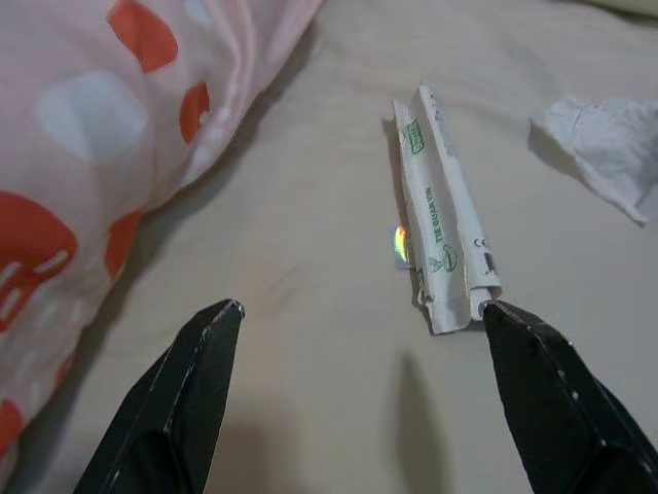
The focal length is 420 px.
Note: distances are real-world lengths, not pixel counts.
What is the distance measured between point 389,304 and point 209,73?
11.9cm

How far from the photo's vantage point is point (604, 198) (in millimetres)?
227

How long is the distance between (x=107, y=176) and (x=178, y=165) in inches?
1.57

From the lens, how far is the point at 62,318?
0.124 m

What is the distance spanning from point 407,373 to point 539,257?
90mm

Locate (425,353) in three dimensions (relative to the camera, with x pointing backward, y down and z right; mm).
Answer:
(-169, 40, 37)

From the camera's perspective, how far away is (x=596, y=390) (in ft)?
0.241

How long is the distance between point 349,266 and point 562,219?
0.116m

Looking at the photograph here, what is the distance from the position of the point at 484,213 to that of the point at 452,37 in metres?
0.181

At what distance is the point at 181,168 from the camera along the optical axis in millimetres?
165

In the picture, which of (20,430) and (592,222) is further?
(592,222)

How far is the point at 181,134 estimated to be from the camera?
0.155 meters

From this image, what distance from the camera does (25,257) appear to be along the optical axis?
0.347 ft

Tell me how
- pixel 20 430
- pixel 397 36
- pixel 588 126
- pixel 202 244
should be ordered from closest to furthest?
pixel 20 430
pixel 202 244
pixel 588 126
pixel 397 36

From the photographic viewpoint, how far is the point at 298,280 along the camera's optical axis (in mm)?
185

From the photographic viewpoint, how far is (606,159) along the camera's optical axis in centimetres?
23.8

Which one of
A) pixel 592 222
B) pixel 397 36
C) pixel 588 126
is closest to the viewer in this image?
pixel 592 222

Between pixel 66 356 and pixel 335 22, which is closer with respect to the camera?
pixel 66 356

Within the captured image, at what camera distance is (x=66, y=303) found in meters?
0.124

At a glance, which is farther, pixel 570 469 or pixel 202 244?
pixel 202 244

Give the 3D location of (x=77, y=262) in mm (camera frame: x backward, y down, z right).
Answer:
(-122, 3, -73)

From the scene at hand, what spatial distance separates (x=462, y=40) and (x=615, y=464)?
0.324 metres

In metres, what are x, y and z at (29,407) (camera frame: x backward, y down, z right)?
(-0.118, 0.043, -0.084)
